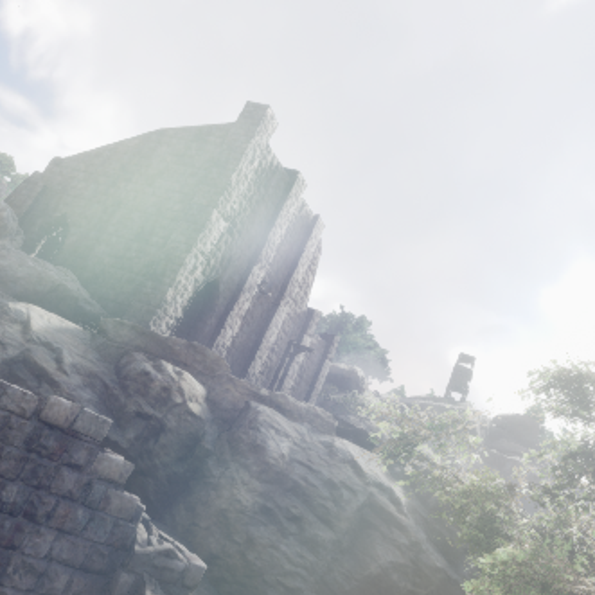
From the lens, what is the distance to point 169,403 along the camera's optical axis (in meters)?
17.7

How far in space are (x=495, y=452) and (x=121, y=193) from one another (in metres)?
61.8

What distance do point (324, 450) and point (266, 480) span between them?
260 cm

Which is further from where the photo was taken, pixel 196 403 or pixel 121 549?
pixel 196 403

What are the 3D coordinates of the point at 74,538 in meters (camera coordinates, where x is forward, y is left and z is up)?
(9.84, 3.39, -3.69)

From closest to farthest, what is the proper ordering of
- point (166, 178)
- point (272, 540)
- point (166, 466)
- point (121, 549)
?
point (121, 549) < point (272, 540) < point (166, 466) < point (166, 178)

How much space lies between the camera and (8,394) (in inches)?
370

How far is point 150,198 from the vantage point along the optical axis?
89.6ft

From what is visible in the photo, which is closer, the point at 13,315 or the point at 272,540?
the point at 272,540

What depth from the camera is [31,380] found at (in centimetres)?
1710

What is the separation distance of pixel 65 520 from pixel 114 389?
868cm

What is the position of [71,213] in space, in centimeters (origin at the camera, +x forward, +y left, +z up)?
(2836, 1051, 413)

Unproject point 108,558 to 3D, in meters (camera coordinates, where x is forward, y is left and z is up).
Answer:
(10.10, 2.95, -4.12)

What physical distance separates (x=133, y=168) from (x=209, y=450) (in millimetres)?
15914

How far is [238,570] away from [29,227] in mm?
19634

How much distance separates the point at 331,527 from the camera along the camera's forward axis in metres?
17.3

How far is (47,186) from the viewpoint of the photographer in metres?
29.5

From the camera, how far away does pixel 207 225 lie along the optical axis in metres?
25.4

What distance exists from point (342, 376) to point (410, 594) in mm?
34514

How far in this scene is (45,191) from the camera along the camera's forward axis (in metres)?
29.4

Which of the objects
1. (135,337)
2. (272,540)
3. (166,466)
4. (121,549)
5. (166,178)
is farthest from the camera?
(166,178)

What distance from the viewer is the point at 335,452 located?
19.1 metres

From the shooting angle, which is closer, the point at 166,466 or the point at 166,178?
the point at 166,466
